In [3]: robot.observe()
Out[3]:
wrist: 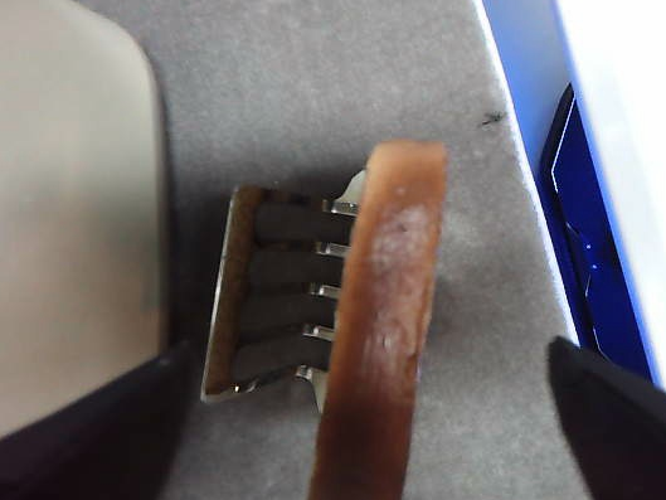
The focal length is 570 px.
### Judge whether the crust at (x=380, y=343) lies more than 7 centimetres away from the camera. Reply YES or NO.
YES

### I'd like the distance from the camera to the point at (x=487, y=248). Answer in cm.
23.8 centimetres

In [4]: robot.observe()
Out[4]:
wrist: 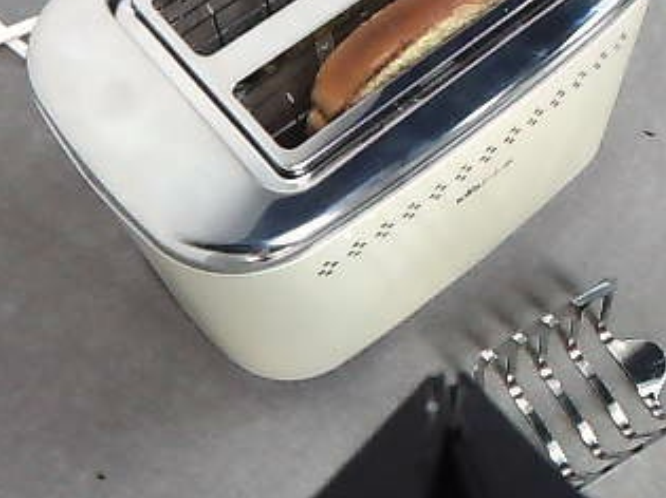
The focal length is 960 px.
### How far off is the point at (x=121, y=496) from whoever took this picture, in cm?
49.1 centimetres

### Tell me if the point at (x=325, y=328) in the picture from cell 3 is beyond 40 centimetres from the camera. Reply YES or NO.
NO

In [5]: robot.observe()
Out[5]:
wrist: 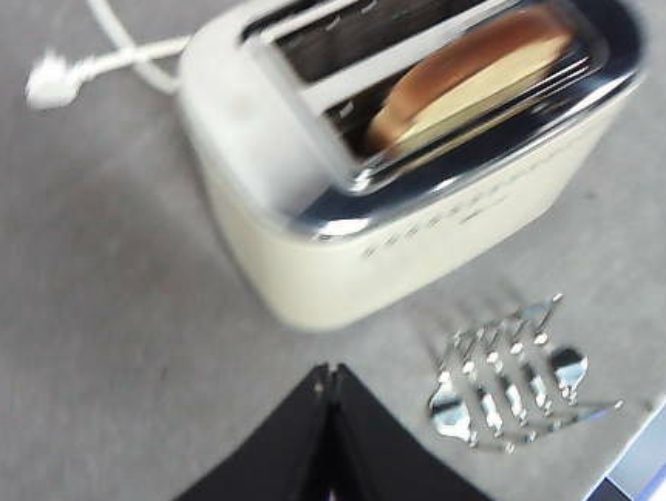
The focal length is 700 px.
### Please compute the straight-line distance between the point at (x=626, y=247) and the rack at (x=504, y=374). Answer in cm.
14.1 centimetres

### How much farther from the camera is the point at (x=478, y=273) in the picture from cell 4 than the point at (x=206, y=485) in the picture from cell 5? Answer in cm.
43.0 centimetres

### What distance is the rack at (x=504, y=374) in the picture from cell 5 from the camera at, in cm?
49.0 centimetres

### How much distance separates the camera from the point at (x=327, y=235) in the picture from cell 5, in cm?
32.9 centimetres

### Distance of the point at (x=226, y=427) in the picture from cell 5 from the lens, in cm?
46.9 centimetres

